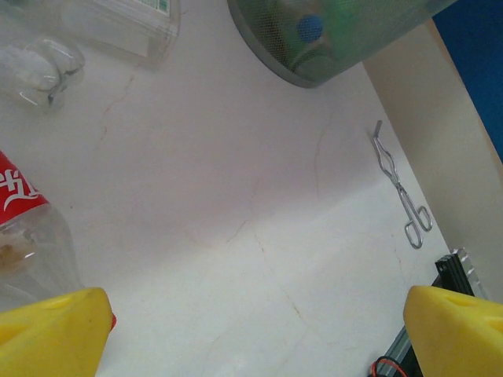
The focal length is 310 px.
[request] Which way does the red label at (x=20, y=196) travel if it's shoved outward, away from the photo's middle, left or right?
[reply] left
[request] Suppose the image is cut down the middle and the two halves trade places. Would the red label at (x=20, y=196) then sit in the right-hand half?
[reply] yes
